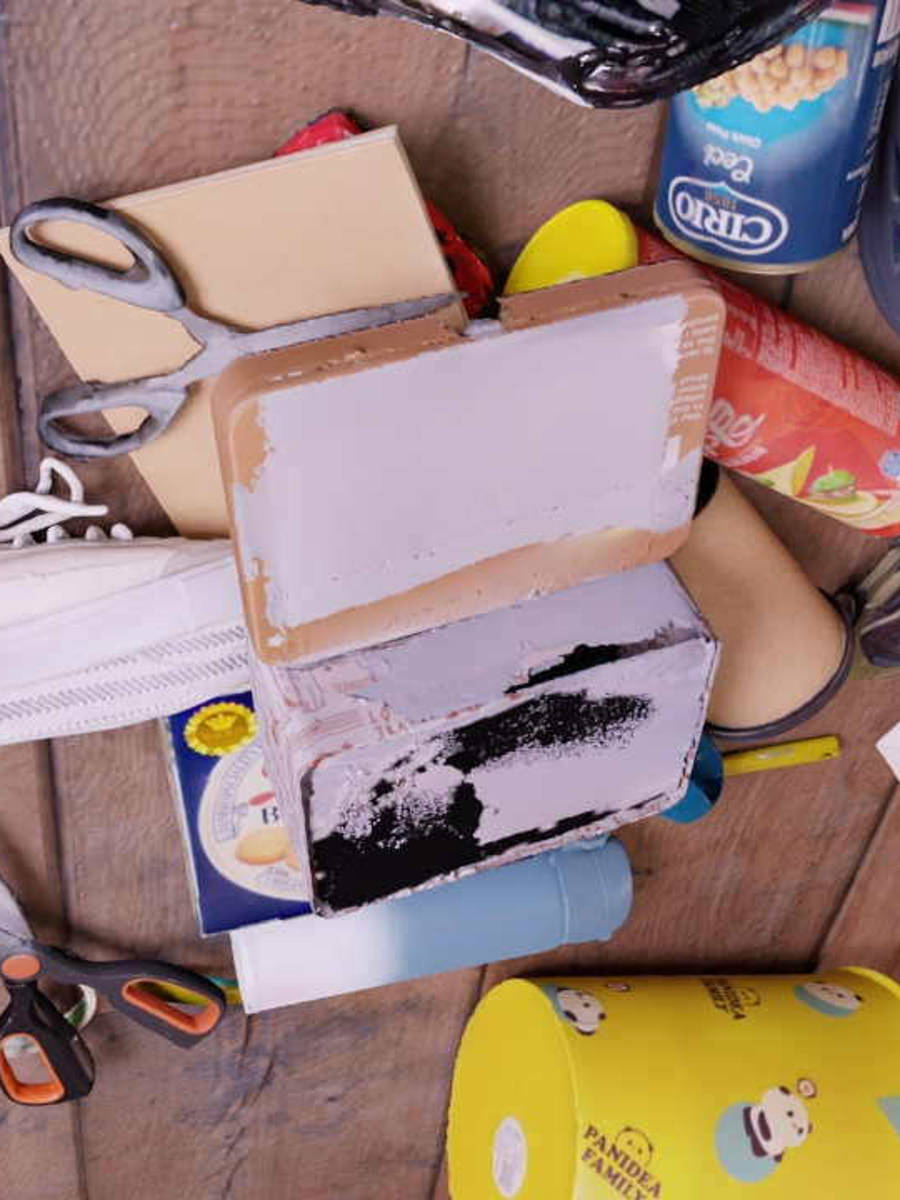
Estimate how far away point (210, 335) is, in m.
0.549
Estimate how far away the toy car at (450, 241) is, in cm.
56.2
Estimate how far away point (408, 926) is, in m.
0.800
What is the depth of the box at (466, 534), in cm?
57.8
